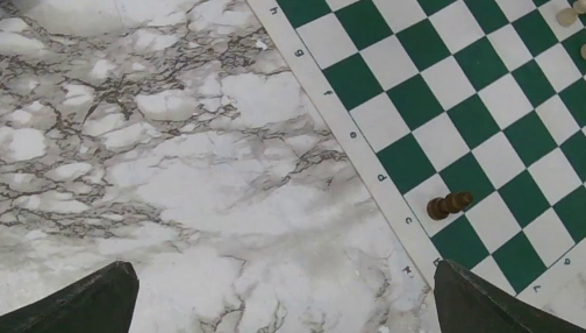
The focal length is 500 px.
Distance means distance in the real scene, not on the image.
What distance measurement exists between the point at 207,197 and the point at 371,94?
5.84 inches

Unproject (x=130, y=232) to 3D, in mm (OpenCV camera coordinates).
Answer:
(-102, 42, 319)

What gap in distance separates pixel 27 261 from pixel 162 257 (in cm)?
7.8

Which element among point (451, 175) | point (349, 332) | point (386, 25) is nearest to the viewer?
point (349, 332)

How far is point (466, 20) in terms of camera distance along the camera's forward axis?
0.430 metres

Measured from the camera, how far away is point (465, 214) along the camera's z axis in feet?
1.247

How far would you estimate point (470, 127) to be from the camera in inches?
15.90

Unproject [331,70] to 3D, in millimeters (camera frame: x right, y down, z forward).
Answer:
(30, -72, 387)

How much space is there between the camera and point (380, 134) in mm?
382

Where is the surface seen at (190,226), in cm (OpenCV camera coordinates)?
(-6.7, 4.0, 32.9)

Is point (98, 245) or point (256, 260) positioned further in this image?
point (256, 260)

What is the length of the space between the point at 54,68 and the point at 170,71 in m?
0.074

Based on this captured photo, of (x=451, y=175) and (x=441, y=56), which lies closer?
(x=451, y=175)

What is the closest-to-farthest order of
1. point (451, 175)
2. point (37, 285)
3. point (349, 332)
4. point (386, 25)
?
point (37, 285)
point (349, 332)
point (451, 175)
point (386, 25)

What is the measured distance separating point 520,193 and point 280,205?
7.77 inches

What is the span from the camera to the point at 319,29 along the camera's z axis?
395mm

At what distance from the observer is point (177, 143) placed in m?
0.343

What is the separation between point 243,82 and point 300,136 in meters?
0.056

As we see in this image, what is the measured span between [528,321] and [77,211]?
0.286 meters

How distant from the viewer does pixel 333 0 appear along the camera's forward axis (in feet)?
1.331

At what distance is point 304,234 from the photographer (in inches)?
13.62

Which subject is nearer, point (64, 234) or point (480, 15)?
point (64, 234)

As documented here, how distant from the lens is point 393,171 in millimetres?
376
